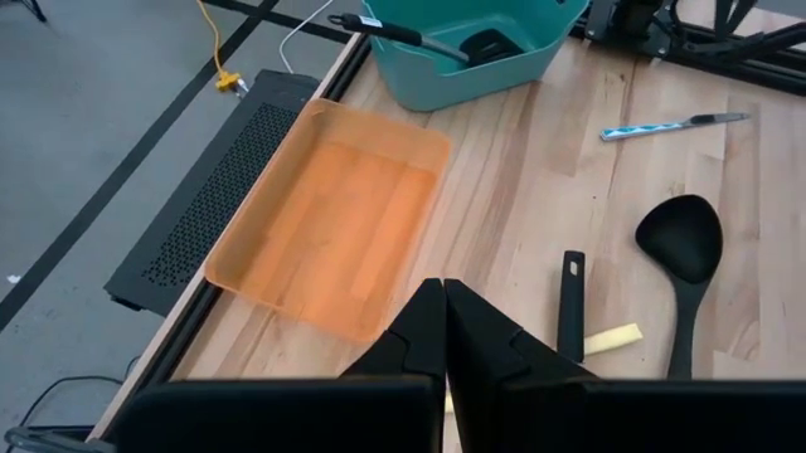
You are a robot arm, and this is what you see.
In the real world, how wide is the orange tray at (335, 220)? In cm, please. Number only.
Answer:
19.7
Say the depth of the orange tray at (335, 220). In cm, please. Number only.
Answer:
50.1
